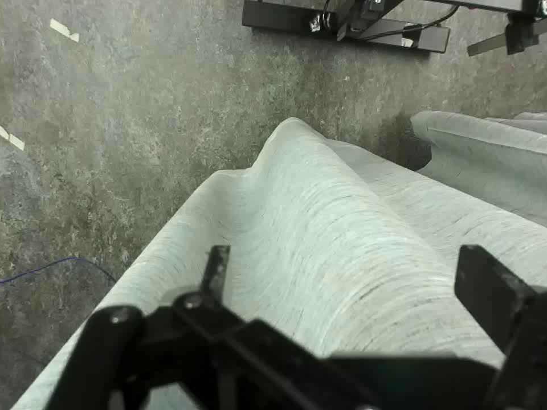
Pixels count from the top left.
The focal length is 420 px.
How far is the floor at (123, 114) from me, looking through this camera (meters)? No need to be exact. 1.5 m.
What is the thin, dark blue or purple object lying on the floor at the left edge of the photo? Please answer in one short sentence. It appears to be a cable or cord.
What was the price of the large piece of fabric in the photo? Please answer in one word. Unknown
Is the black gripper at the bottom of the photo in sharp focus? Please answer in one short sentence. No, the gripper appears somewhat blurred.
